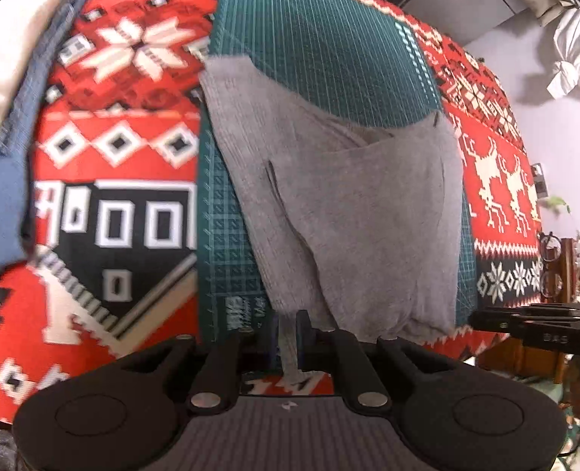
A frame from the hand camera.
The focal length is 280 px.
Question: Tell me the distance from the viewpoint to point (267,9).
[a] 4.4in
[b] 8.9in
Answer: [b] 8.9in

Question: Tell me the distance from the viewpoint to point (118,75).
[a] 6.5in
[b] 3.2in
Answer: [a] 6.5in

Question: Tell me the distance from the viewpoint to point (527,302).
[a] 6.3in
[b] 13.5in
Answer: [b] 13.5in

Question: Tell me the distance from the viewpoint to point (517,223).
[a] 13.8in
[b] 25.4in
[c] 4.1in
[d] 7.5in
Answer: [a] 13.8in

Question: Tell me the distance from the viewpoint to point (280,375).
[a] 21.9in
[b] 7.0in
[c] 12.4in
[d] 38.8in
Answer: [b] 7.0in

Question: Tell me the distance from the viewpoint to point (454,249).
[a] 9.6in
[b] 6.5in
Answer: [a] 9.6in

